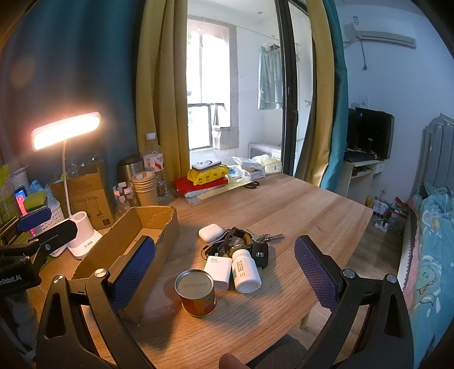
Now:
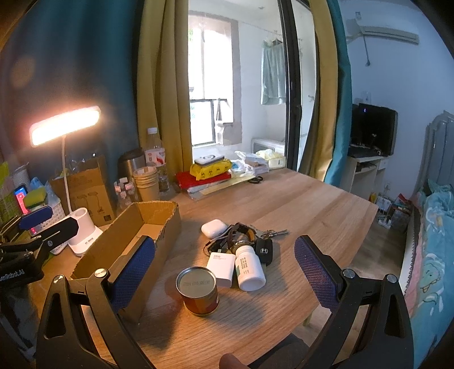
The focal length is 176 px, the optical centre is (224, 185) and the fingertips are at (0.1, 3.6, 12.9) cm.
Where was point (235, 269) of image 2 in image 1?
[232, 272]
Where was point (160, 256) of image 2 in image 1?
[160, 257]
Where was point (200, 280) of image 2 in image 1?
[198, 283]
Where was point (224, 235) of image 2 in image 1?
[221, 239]
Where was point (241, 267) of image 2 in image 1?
[238, 270]
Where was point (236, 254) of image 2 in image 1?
[233, 257]
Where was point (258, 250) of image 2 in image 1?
[254, 253]
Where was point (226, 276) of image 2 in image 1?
[223, 279]
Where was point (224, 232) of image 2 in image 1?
[220, 236]
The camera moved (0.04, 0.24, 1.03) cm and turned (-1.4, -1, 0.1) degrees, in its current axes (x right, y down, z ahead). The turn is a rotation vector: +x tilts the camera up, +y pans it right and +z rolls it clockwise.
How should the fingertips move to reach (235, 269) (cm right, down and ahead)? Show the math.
Match in image 1: (232, 272)
Lens distortion: small
Without the rotation = (232, 272) rotated by (1.4, 1, -0.1) degrees = (235, 267)
Shift in y = 267 - 269 = -2 px, too small to triangulate
Estimated depth: about 28.0 cm
Right of the camera: about 1.9 cm
Down from the camera: about 14.5 cm
From the fingertips = (right, down, depth) - fingertips = (1.9, 14.5, 28.0) - (0.1, 3.6, 12.9) = (1.8, 10.9, 15.1) cm
Between the fingers? no
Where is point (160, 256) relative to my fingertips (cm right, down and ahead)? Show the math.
Match in image 1: (160, 257)
Lens distortion: too large to triangulate
Estimated depth: about 28.6 cm
Right of the camera: about -11.6 cm
Down from the camera: about 12.9 cm
From the fingertips = (right, down, depth) - fingertips = (-11.6, 12.9, 28.6) - (0.1, 3.6, 12.9) = (-11.7, 9.3, 15.7) cm
Between the fingers? no
